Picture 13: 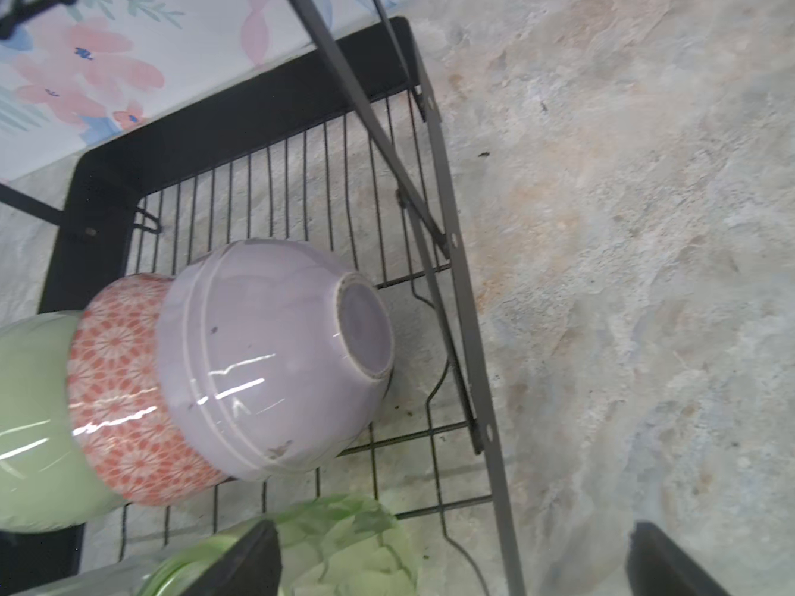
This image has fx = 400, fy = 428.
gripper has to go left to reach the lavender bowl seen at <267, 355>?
yes
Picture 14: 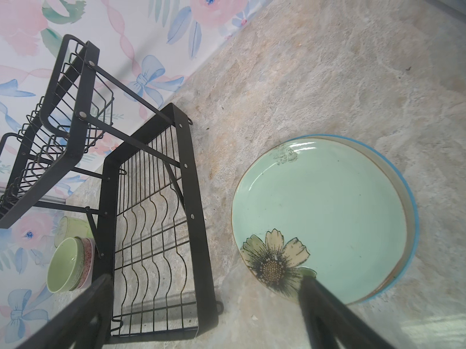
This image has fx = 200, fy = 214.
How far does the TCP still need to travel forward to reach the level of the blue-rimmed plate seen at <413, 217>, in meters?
0.094
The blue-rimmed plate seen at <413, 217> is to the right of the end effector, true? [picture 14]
yes
